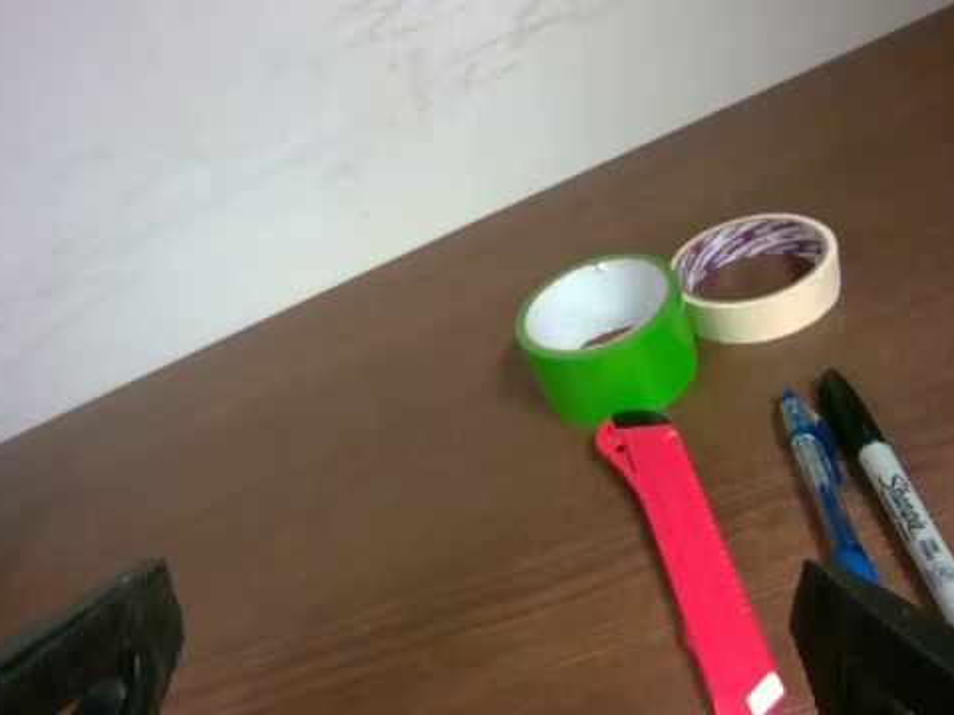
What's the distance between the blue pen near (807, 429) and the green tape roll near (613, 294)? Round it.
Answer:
14 centimetres
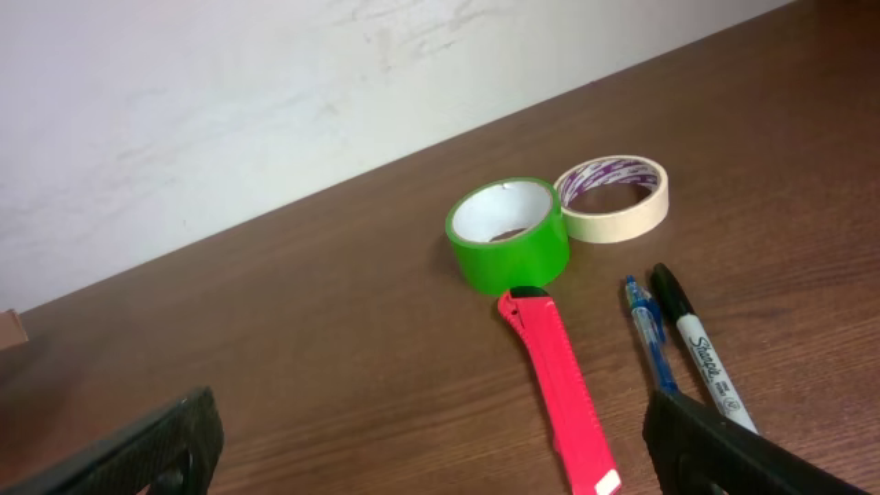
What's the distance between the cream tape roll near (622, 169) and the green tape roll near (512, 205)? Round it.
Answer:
10 centimetres
